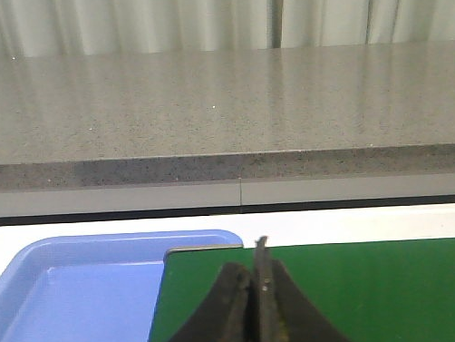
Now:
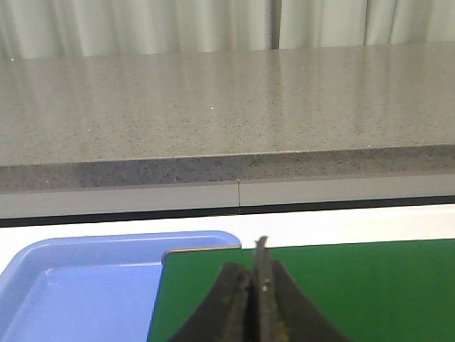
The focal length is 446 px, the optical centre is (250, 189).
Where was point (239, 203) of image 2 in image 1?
[241, 202]
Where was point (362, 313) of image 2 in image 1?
[364, 313]
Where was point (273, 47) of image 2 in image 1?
[275, 46]
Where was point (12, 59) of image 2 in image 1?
[13, 57]
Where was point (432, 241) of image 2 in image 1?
[435, 241]
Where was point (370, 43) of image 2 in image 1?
[372, 42]
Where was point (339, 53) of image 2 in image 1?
[341, 51]
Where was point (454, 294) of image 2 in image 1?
out of view
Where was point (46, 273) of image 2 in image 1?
[48, 272]
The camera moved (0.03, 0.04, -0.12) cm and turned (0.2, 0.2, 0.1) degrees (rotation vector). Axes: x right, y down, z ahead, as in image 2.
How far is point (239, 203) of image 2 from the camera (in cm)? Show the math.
Match in image 1: (241, 202)
Lens distortion: small
Without the rotation = (241, 202) rotated by (-0.2, -0.2, -0.1) degrees = (239, 204)
Shift in y = 204 - 203 = 1 px, too small to triangulate
Estimated depth ≈ 63.5 cm
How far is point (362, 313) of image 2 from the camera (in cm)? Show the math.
Match in image 1: (364, 313)
Lens distortion: small
Without the rotation = (364, 313) rotated by (-0.2, -0.2, -0.1) degrees = (363, 314)
Shift in x = 363 - 362 = 1 px, too small to triangulate
Estimated depth ≈ 37.0 cm
